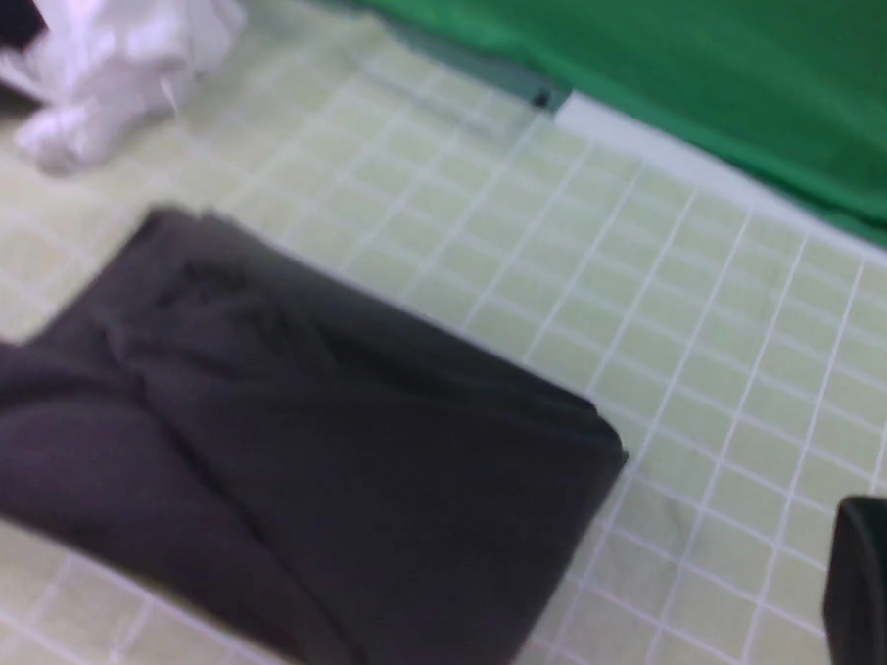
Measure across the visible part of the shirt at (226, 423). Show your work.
Physical span ≈ 33.5 cm
Edge pixels: (39, 332), (557, 584)
Span in the image = √((557 − 39)² + (584 − 332)²) = 576 px
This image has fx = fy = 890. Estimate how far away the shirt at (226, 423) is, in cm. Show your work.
Distance = focal length × physical span / span in the image = 890 × 33.5 / 576 = 51.8 cm
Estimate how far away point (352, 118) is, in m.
0.670
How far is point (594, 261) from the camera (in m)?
0.636
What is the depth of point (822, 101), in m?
0.696
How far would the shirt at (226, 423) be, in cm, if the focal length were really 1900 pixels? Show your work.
Distance = focal length × physical span / span in the image = 1900 × 33.5 / 576 = 110.5 cm
